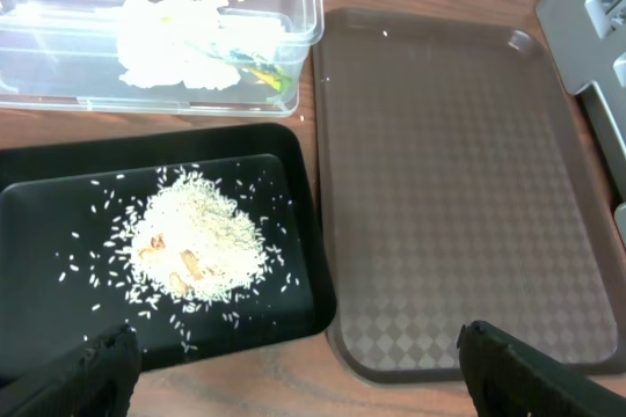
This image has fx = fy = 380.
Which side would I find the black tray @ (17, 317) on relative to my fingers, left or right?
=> Left, that's it.
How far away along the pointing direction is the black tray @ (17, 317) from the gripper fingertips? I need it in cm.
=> Estimated 14.7 centimetres.
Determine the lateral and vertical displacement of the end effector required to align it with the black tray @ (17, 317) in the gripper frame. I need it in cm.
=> Shift 21.3 centimetres to the left and 12.7 centimetres down.
